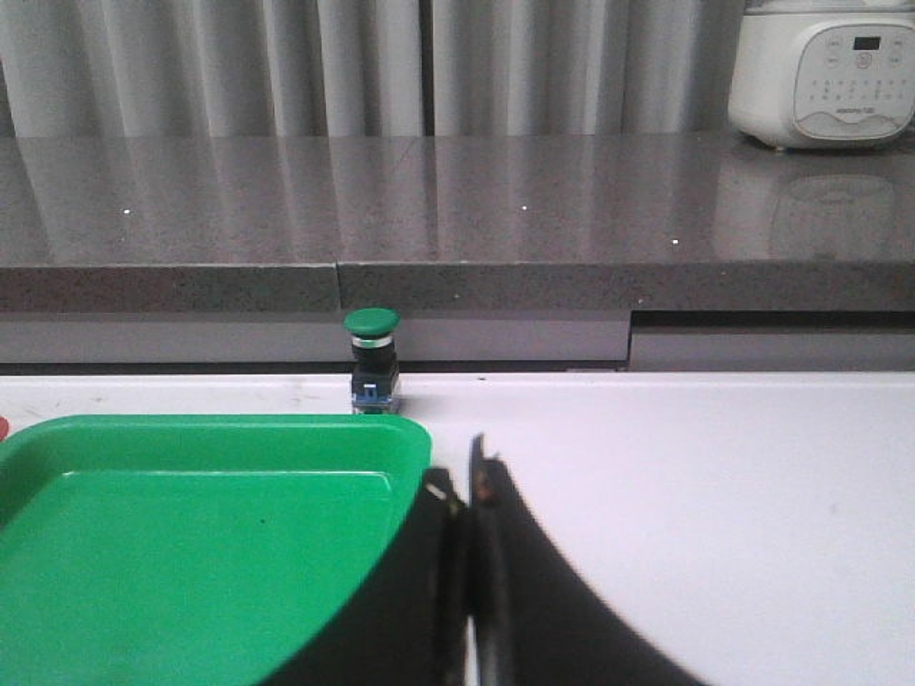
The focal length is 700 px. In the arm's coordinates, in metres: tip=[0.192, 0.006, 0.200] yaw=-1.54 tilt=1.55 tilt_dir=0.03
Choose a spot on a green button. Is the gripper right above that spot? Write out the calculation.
Green button: pixel (375, 359)
Where the gripper would land: below the picture
Gap right in the picture: about -0.067 m
Gap up in the picture: about 0.338 m
Picture right, in the arm's axes = (cos(yaw), sin(yaw)) = (cos(-1.54), sin(-1.54)) = (0.031, -1.000)
Picture up, in the arm's axes = (-sin(yaw), cos(yaw)) = (1.000, 0.031)
Move = gap right * picture right + gap up * picture up = -0.067 * (0.031, -1.000) + 0.338 * (1.000, 0.031) = (0.336, 0.077) m
Target = tip + move = (0.192, 0.006) + (0.336, 0.077) = (0.528, 0.083) m
Length of the move = sqrt(0.336^2 + 0.077^2) = 0.345 m
Lined up (within 0.02 m)? 0.345 >= 0.02, so no
